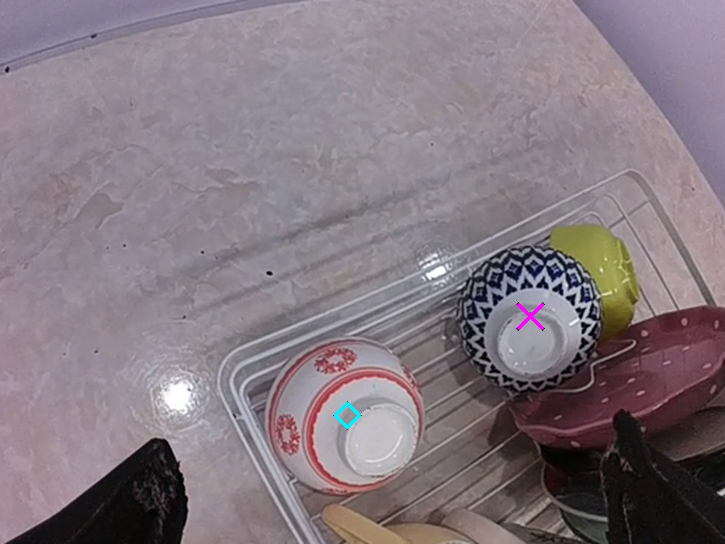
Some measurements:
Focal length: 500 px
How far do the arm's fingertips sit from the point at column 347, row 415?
19.3 cm
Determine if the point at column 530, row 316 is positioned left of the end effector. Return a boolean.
false
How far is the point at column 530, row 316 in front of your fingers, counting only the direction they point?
19.6 cm
